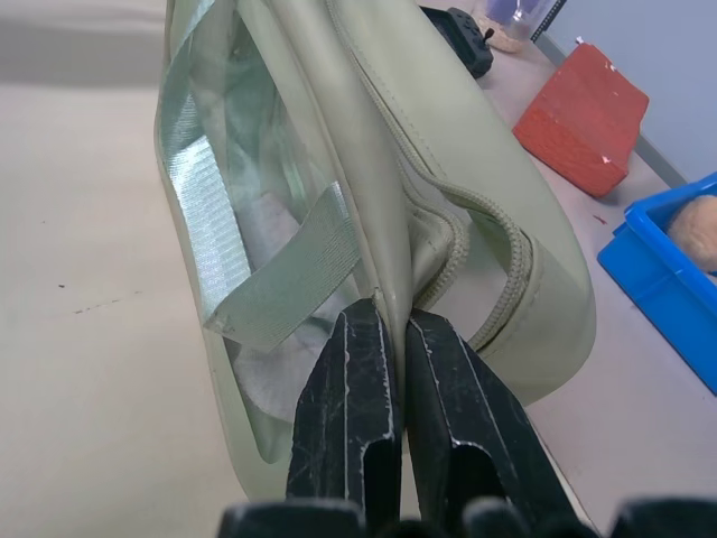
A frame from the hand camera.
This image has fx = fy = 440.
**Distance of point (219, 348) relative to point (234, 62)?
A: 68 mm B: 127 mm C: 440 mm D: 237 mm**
B

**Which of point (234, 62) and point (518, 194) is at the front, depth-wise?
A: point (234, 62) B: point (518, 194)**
B

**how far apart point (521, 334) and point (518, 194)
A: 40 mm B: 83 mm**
A

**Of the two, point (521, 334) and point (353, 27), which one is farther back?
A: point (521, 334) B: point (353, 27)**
B

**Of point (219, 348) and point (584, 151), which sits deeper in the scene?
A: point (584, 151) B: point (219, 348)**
A

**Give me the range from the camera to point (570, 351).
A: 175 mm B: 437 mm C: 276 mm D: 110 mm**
D

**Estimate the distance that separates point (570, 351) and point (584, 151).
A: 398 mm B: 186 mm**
A

